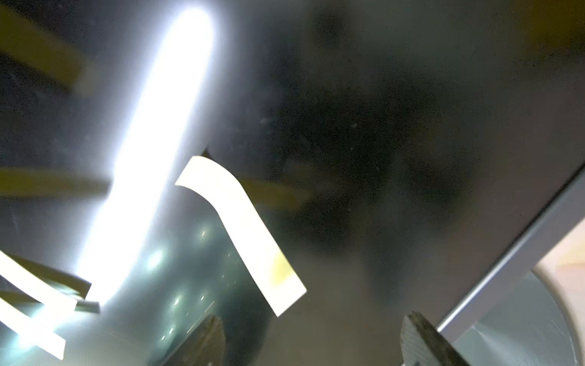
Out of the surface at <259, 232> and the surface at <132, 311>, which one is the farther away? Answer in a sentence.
It's the surface at <132, 311>.
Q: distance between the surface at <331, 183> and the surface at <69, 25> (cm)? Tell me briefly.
~11.4 centimetres
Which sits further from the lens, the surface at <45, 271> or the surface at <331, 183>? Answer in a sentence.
That would be the surface at <45, 271>.
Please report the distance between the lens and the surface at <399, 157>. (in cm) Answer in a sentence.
That's 10.6 centimetres.
